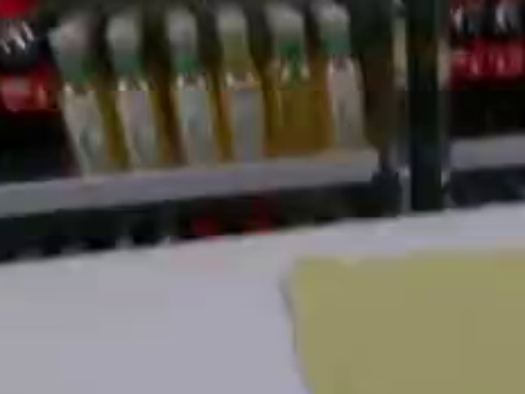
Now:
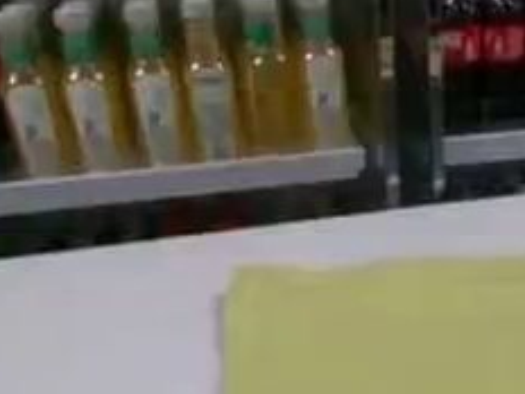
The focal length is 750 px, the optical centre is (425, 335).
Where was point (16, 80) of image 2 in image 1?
[72, 91]
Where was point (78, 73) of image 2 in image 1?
[126, 84]
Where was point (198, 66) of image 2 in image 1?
[232, 80]
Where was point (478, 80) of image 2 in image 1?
[482, 92]
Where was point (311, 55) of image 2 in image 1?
[332, 69]
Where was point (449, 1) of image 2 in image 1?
[456, 20]
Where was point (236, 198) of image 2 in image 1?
[261, 195]
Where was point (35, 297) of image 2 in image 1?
[134, 285]
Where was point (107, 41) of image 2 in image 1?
[151, 57]
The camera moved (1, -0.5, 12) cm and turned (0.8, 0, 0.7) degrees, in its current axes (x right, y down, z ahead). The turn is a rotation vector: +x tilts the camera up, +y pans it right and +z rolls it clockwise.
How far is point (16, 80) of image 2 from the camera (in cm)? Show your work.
Match in image 1: (72, 91)
Lens distortion: small
Corrected for the turn = (72, 91) rotated by (-0.8, 0, -0.7) degrees = (71, 107)
Parallax in x = 71 - 16 = 55 px
Pixels from centre = 71 - 425 = -354 px
Depth = (focal length · move right - pixels from centre · move ahead) / parallax = (750 · 1 - (-354) · 12) / 55 = (750 - (-4248)) / 55 = 4998 / 55 = 90.9 cm
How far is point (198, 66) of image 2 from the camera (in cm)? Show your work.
Match in image 1: (232, 80)
Lens distortion: small
Corrected for the turn = (232, 80) rotated by (-0.8, 0, -0.7) degrees = (230, 94)
Parallax in x = 230 - 198 = 32 px
Pixels from centre = 230 - 425 = -195 px
Depth = (focal length · move right - pixels from centre · move ahead) / parallax = (750 · 1 - (-195) · 12) / 32 = (750 - (-2340)) / 32 = 3090 / 32 = 96.6 cm
